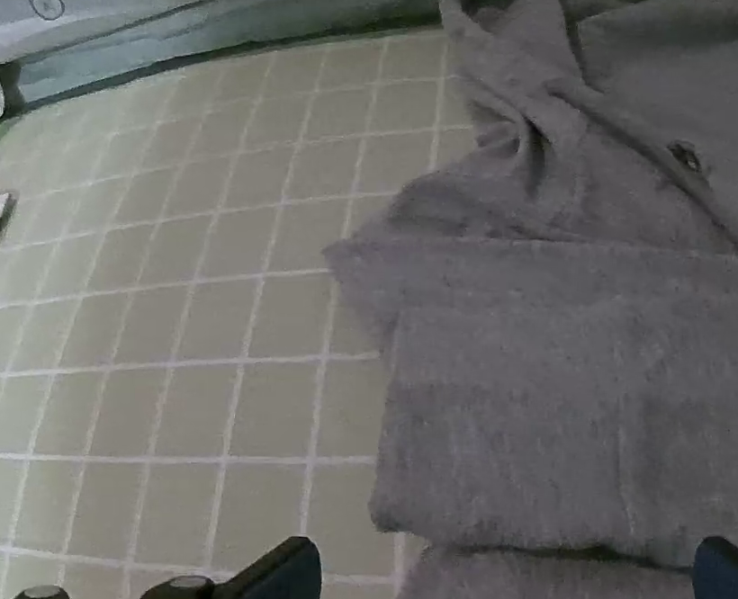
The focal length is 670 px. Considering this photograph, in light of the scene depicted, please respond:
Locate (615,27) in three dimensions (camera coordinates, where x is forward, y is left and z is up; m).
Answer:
(0.338, -0.131, 0.158)

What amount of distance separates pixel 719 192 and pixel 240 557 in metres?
0.250

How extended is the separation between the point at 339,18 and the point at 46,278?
0.816ft

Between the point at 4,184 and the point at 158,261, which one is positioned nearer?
the point at 158,261

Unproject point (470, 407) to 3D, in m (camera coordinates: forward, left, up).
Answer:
(0.222, -0.034, -0.037)

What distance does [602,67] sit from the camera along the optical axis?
0.334 metres

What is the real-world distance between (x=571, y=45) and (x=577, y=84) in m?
0.057

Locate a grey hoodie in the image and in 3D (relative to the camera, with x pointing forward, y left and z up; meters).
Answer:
[733, 383], at (0.207, -0.126, -0.028)

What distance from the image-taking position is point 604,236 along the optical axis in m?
0.256

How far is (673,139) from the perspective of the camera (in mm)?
286

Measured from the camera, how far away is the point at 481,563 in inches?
7.47

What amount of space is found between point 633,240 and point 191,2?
1.071 ft

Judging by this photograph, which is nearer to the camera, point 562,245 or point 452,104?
point 562,245

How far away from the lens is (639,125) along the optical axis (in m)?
0.278

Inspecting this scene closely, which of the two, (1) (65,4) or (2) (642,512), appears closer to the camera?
(2) (642,512)

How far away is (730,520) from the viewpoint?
0.180 metres

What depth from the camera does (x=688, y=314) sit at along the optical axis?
0.225 m

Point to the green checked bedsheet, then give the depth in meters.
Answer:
(166, 293), 0.329 meters

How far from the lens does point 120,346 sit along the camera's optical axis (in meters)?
0.317
